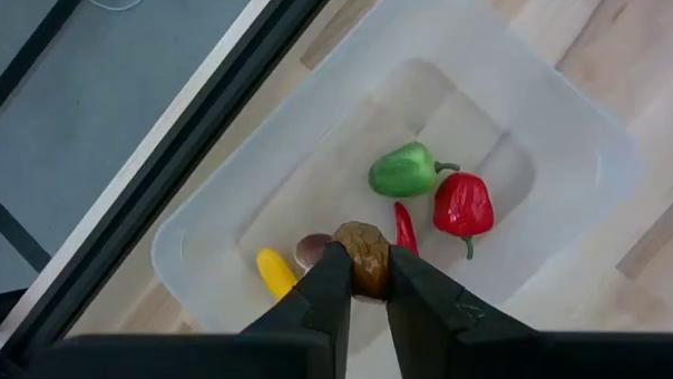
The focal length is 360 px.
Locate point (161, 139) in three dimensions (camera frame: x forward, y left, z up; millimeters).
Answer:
(218, 106, 30)

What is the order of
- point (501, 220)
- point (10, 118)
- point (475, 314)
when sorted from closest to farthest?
point (475, 314) → point (501, 220) → point (10, 118)

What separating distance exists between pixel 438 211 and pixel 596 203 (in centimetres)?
9.1

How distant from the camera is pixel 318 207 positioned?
0.727 ft

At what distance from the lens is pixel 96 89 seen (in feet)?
3.843

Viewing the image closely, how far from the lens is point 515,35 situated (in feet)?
0.691

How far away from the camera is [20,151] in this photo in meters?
1.209

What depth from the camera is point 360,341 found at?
21.5 centimetres

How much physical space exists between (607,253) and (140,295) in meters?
0.285

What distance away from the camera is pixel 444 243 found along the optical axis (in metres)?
0.211

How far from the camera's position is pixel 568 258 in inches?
7.97

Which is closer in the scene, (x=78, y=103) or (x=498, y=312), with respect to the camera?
(x=498, y=312)

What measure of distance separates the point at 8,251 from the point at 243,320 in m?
1.451

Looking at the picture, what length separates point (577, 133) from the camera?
0.204m

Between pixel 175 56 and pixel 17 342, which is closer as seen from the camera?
pixel 17 342

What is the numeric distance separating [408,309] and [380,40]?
183 millimetres

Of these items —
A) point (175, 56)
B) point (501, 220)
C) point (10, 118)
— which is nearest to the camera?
point (501, 220)

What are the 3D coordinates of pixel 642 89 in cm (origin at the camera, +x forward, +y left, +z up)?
(20.0, -17.0, 5.6)

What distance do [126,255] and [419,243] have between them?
0.622ft

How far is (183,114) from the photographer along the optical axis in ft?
0.709

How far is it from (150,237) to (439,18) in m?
0.228

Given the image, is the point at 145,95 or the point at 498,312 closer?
the point at 498,312

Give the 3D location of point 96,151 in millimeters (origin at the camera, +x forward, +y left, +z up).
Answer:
(1165, 783, 125)
